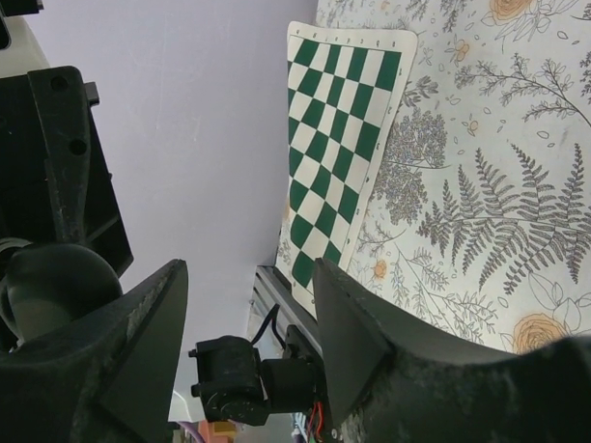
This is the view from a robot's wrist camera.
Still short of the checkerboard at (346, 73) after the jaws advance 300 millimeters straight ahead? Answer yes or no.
yes
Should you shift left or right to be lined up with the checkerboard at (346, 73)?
right
